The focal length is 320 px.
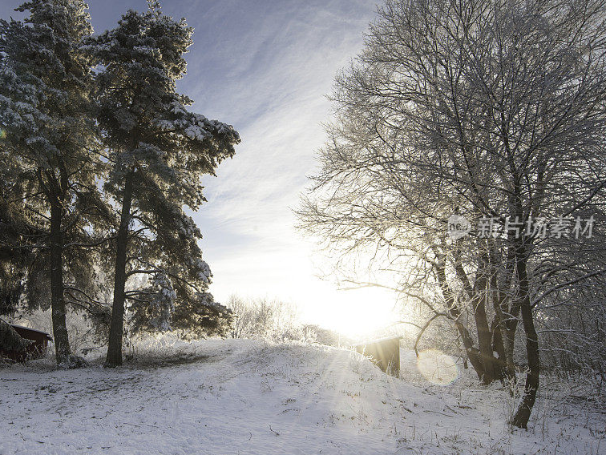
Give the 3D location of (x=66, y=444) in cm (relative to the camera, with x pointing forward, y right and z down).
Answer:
(445, -329, 304)

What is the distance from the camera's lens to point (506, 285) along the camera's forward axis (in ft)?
18.0

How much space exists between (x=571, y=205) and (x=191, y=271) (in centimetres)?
1129

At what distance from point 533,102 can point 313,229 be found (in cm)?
570

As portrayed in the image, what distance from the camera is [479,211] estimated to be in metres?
5.37

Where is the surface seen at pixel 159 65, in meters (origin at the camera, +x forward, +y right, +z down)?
(11.37, -5.15, -5.81)

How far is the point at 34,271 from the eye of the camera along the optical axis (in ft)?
40.2

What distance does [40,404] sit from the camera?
6.76m

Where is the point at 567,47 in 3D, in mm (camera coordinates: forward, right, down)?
(4995, 4183, -2848)

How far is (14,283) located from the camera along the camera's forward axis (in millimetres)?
12437

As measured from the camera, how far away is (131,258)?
12.1m

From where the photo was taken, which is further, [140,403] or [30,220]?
[30,220]

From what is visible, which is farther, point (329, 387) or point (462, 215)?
point (329, 387)

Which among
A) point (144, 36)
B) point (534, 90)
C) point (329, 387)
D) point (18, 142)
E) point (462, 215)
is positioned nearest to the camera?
point (534, 90)

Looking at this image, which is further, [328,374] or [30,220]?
[30,220]

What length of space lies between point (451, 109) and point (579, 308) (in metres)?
4.05

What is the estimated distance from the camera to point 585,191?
4.66m

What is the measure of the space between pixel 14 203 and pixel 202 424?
488 inches

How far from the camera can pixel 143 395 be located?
7383mm

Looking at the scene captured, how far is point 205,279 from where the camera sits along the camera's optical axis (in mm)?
11975

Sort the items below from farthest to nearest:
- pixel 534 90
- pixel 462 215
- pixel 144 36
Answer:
1. pixel 144 36
2. pixel 462 215
3. pixel 534 90

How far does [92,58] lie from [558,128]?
13.7m

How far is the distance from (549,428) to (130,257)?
12.9 metres
